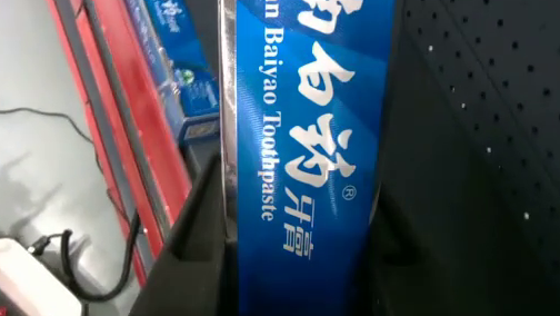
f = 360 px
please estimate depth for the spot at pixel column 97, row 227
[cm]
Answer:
105.6 cm.
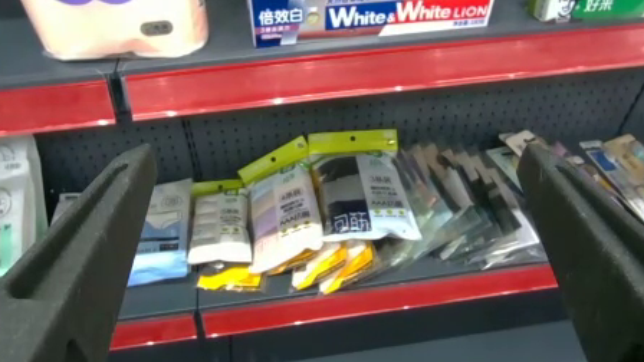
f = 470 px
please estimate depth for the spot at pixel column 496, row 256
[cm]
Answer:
71.8 cm.
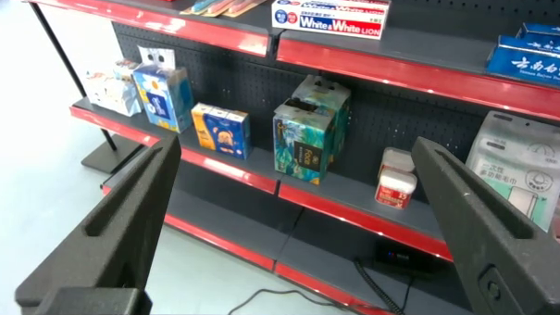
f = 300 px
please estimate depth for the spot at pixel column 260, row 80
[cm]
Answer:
94.5 cm.
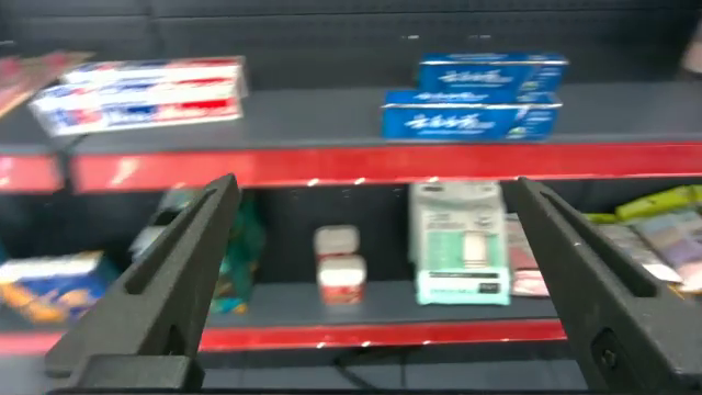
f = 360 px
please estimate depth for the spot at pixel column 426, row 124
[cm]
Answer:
37.8 cm.
